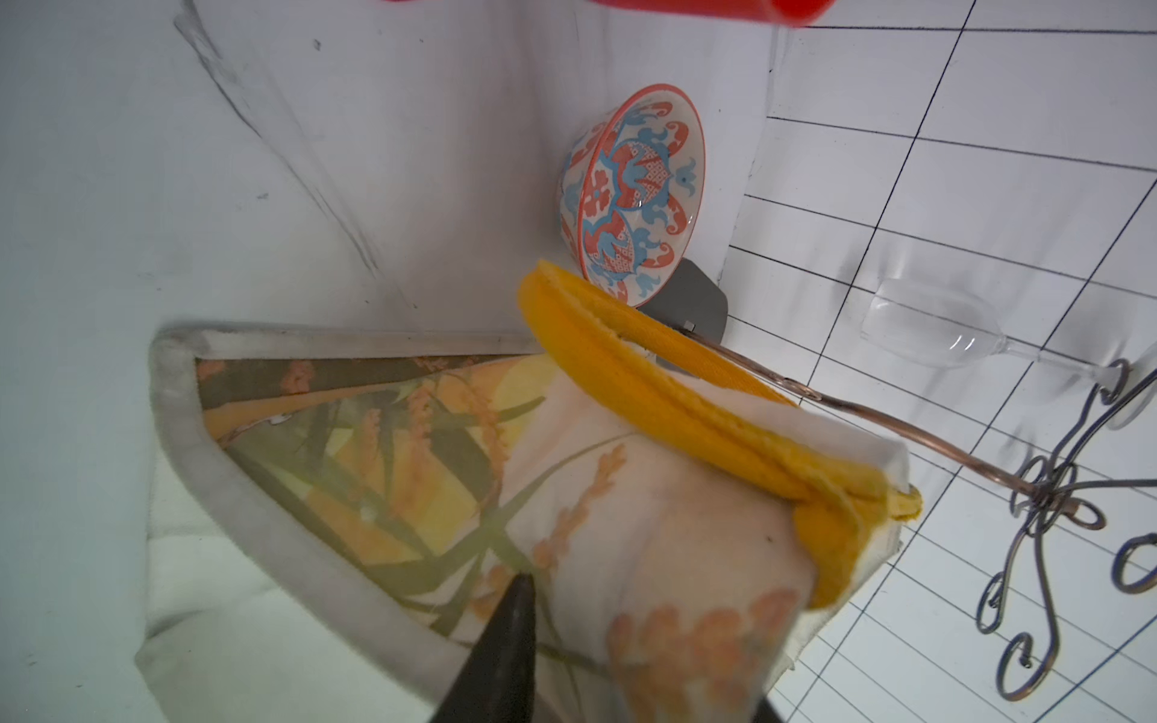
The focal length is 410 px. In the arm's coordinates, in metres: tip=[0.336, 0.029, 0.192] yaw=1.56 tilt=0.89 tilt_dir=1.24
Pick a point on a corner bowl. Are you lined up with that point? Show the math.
Corner bowl: at (631, 188)
Going straight down, the gripper lands at: (503, 500)
Error right in the picture ≈ 0.202 m
Error up in the picture ≈ 0.003 m
Picture right, in the arm's axes = (cos(yaw), sin(yaw)) = (cos(1.56), sin(1.56)) = (0.011, 1.000)
Picture up, in the arm's axes = (-sin(yaw), cos(yaw)) = (-1.000, 0.011)
Move = error right * picture right + error up * picture up = 0.202 * (0.011, 1.000) + 0.003 * (-1.000, 0.011) = (-0.001, 0.202) m
New position = tip + move = (0.336, 0.029) + (-0.001, 0.202) = (0.335, 0.231) m
Distance to move = sqrt((-0.001)^2 + 0.202^2) = 0.202 m
Lined up (within 0.02 m)? 0.202 >= 0.02, so no
